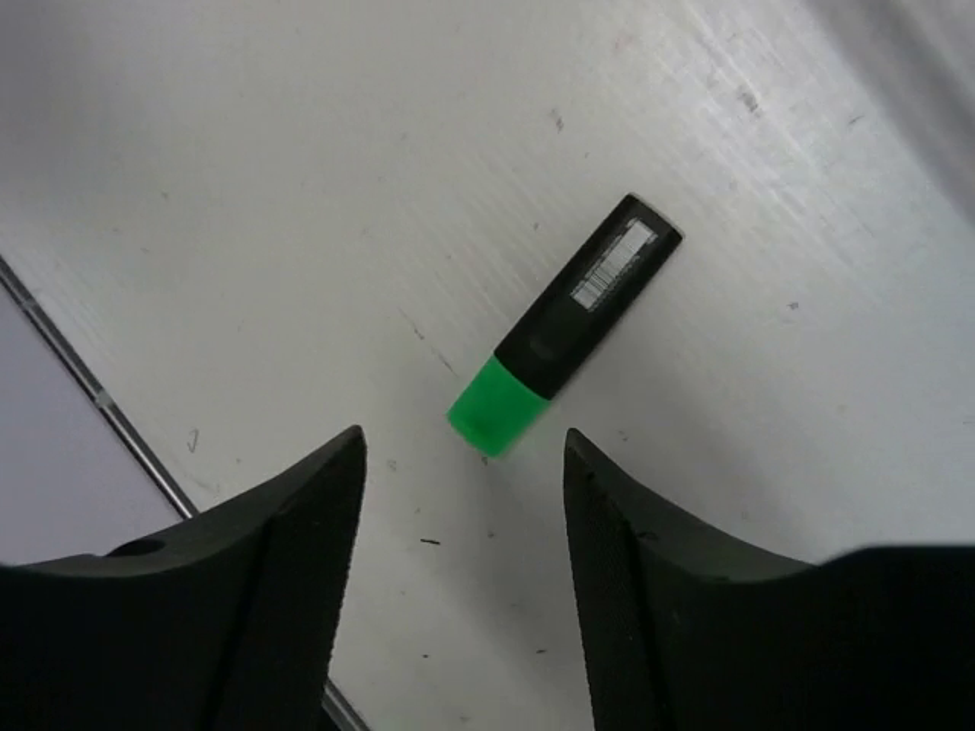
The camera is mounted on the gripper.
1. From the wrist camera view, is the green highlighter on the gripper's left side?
nope
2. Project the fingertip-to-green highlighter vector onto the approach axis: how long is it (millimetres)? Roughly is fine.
65 millimeters
